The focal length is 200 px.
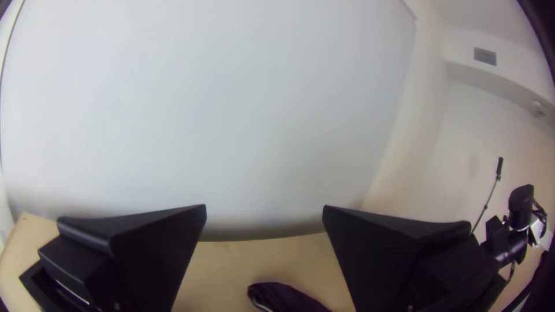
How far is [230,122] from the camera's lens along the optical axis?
1.854ft

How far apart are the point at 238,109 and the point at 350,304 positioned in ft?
1.99

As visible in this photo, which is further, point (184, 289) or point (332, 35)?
point (332, 35)

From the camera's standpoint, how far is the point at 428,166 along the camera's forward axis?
1.31 meters

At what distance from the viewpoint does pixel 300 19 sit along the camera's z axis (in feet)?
1.70

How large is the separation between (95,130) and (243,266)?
0.55m

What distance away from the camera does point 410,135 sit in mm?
1027

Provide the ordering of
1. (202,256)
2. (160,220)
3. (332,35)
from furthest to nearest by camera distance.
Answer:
(332,35) > (202,256) > (160,220)

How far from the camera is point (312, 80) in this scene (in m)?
0.62

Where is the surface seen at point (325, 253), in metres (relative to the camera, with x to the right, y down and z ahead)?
(0.192, 0.288, 0.545)

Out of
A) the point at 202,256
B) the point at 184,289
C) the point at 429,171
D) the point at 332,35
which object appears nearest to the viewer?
the point at 184,289

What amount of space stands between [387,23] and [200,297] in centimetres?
121.5

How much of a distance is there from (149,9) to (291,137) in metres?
0.61

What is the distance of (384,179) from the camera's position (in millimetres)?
1011

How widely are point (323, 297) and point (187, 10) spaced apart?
81.0cm

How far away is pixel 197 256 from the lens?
406 millimetres

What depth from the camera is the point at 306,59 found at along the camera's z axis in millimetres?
579

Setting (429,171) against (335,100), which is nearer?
(335,100)

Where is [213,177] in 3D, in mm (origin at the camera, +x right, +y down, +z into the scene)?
(-155, 54, 607)

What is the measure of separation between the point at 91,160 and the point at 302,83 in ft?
2.32

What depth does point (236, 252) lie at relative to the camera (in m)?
0.46

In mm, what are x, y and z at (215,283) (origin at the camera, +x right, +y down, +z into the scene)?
(-100, 259, 352)
